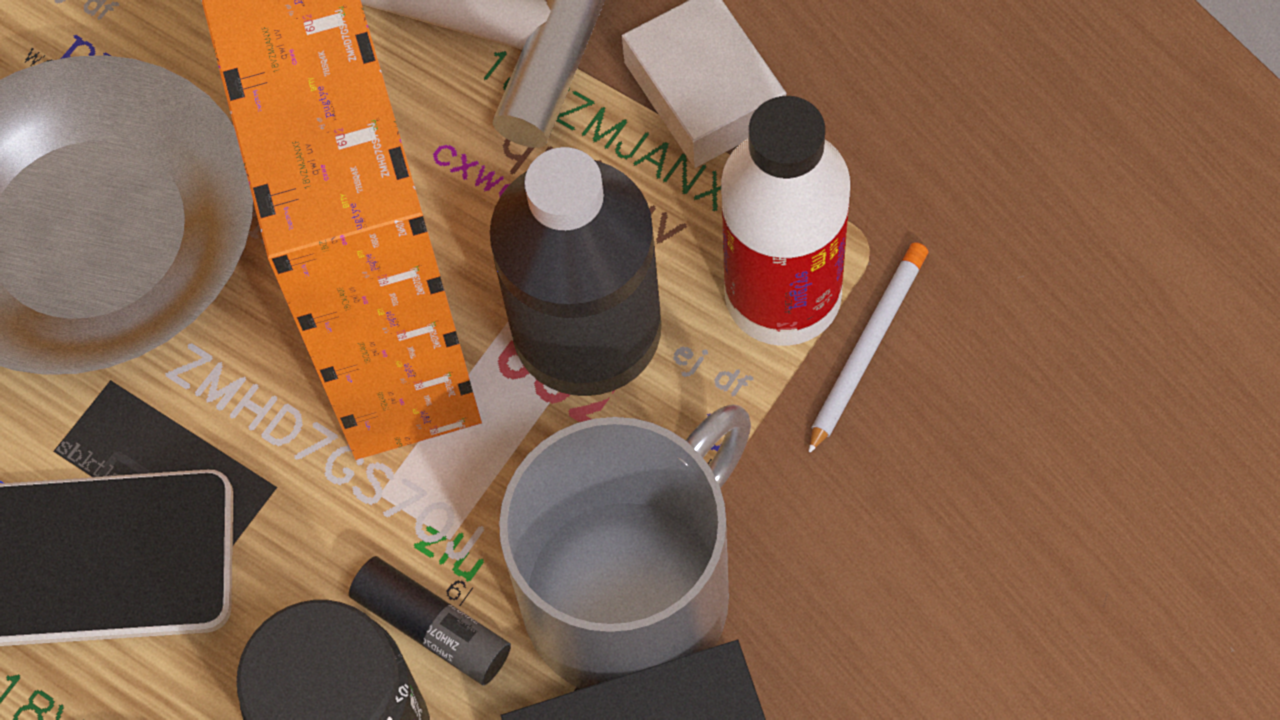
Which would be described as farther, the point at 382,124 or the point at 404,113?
the point at 404,113

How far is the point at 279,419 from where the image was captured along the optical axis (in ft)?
3.449

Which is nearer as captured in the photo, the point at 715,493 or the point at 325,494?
the point at 715,493

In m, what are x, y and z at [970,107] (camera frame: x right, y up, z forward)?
(0.153, 0.117, 1.100)

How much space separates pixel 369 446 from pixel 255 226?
0.128m

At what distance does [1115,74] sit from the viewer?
1104 millimetres

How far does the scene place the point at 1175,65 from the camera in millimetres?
1104

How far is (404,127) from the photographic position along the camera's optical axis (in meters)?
1.107

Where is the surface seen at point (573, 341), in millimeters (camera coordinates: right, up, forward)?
(-28, 8, 994)

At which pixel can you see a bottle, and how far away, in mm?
(577, 273), 953 mm

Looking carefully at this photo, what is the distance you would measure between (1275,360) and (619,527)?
297mm

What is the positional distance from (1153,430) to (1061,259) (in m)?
0.090

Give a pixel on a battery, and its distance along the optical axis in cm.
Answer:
(429, 620), 98.9 cm

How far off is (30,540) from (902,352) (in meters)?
0.388

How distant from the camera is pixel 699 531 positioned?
3.317 feet

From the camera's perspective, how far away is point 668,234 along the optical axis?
3.538 ft

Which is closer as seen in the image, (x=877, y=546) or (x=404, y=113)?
(x=877, y=546)

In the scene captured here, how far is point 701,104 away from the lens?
1.074 metres

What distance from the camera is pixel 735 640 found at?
0.959 meters
